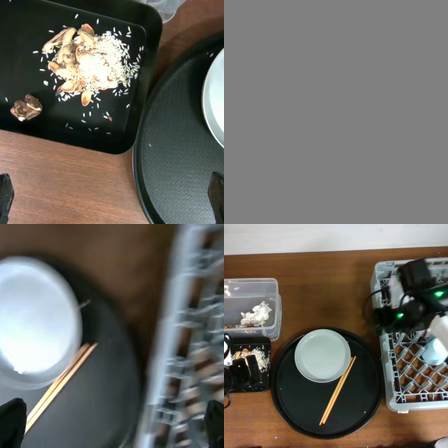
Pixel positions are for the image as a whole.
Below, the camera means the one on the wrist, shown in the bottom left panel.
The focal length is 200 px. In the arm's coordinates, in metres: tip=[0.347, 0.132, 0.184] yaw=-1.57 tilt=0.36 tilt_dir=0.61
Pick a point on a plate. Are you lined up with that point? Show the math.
Plate: at (24, 323)
Spot straight below the gripper: (144, 343)
Offset right in the image ≈ -0.189 m
Offset up in the image ≈ 0.023 m
Image right, in the arm's axes = (cos(yaw), sin(yaw)) = (cos(-1.57), sin(-1.57)) = (0.001, -1.000)
Image up, in the arm's axes = (-sin(yaw), cos(yaw)) = (1.000, 0.001)
Move = offset right × image right + offset up × image up = -0.189 × (0.001, -1.000) + 0.023 × (1.000, 0.001) = (0.023, 0.189) m
Target = tip + move = (0.347, 0.132) + (0.023, 0.189) = (0.370, 0.321) m
Length of the move = √(0.023² + 0.189²) = 0.190 m
Lined up (within 0.02 m)? 0.190 ≥ 0.02, so no
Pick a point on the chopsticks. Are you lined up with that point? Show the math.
Chopsticks: at (57, 386)
Spot straight below the gripper: (144, 343)
Offset right in the image ≈ -0.135 m
Offset up in the image ≈ -0.075 m
Image right, in the arm's axes = (cos(yaw), sin(yaw)) = (cos(-1.57), sin(-1.57)) = (0.001, -1.000)
Image up, in the arm's axes = (-sin(yaw), cos(yaw)) = (1.000, 0.001)
Move = offset right × image right + offset up × image up = -0.135 × (0.001, -1.000) + (-0.075) × (1.000, 0.001) = (-0.075, 0.135) m
Target = tip + move = (0.347, 0.132) + (-0.075, 0.135) = (0.272, 0.267) m
Length of the move = √((-0.075)² + 0.135²) = 0.154 m
Lined up (within 0.02 m)? 0.154 ≥ 0.02, so no
